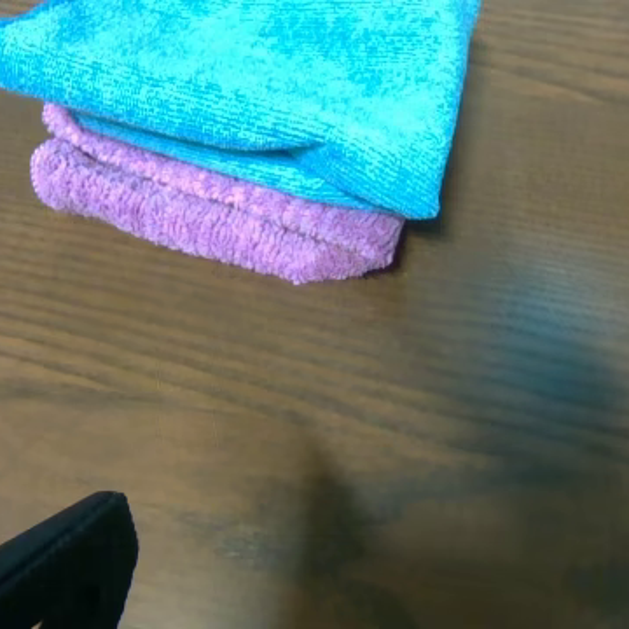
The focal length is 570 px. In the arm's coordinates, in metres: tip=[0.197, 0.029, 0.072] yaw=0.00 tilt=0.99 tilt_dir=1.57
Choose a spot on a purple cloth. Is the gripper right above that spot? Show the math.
Purple cloth: pixel (201, 212)
Where the gripper would land: (377, 576)
Offset right in the image ≈ -0.069 m
Offset up in the image ≈ 0.123 m
Image right, in the arm's axes = (cos(yaw), sin(yaw)) = (cos(0.00), sin(0.00)) = (1.000, 0.000)
Image up, in the arm's axes = (-sin(yaw), cos(yaw)) = (0.000, 1.000)
Move = offset right · image right + offset up · image up = -0.069 · (1.000, 0.000) + 0.123 · (0.000, 1.000) = (-0.069, 0.123) m
New position = tip + move = (0.197, 0.029) + (-0.069, 0.123) = (0.128, 0.152) m
Distance to move = √((-0.069)² + 0.123²) = 0.141 m
Lined up (within 0.02 m)? 0.141 ≥ 0.02, so no
